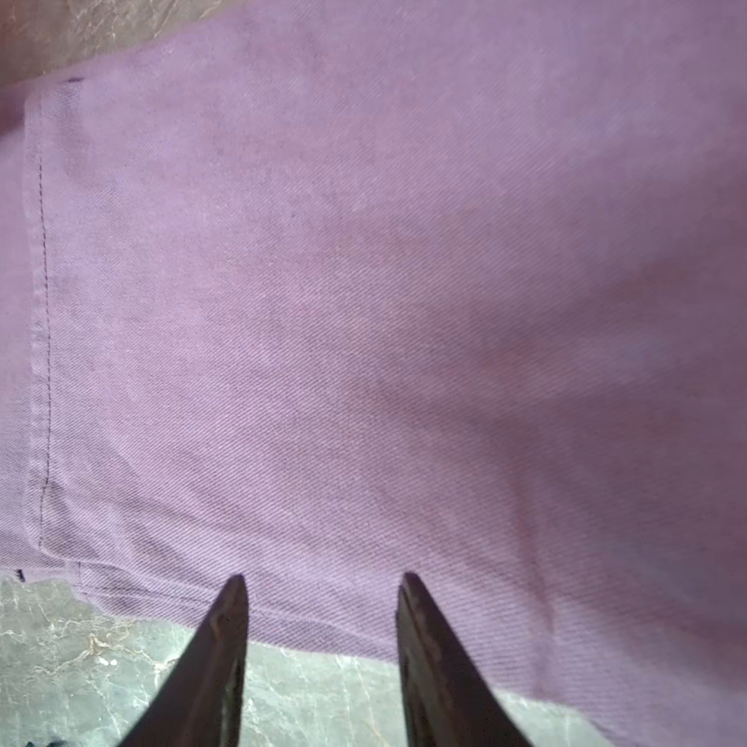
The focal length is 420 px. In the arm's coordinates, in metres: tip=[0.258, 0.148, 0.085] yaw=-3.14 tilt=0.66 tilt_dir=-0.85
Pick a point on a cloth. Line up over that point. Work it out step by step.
Cloth: at (388, 289)
Where the gripper would land: (395, 513)
Gap right in the picture ≈ -0.002 m
Gap up in the picture ≈ 0.077 m
Picture right, in the arm's axes = (cos(yaw), sin(yaw)) = (cos(-3.14), sin(-3.14)) = (-1.000, -0.002)
Picture up, in the arm's axes = (-sin(yaw), cos(yaw)) = (0.002, -1.000)
Move = gap right × picture right + gap up × picture up = -0.002 × (-1.000, -0.002) + 0.077 × (0.002, -1.000) = (0.002, -0.077) m
Goal = tip + move = (0.258, 0.148) + (0.002, -0.077) = (0.260, 0.071) m
Distance to move = √(0.002² + (-0.077)²) = 0.077 m
Lined up before the move (within 0.02 m)? 0.077 ≥ 0.02, so no
